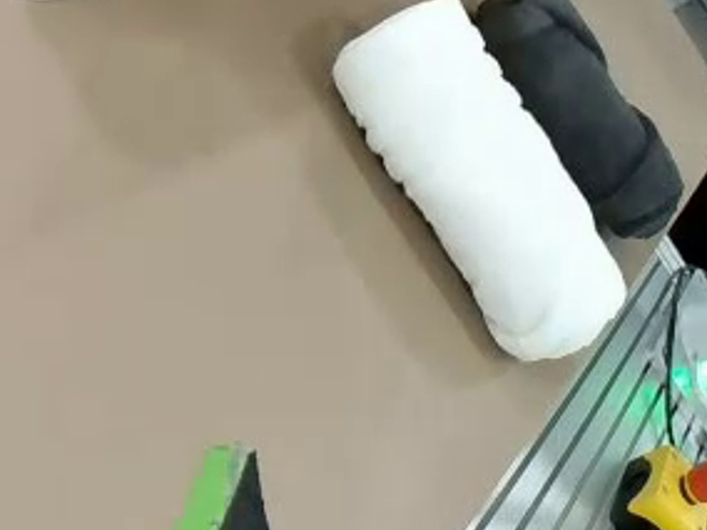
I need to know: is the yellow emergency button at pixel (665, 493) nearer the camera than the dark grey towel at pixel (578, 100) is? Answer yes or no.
No
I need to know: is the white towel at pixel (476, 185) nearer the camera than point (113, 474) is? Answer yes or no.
No
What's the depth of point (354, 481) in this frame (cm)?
40.5 cm
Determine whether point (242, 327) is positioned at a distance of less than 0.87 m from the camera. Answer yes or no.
Yes
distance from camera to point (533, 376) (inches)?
21.0 in
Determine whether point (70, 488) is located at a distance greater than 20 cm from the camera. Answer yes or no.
Yes
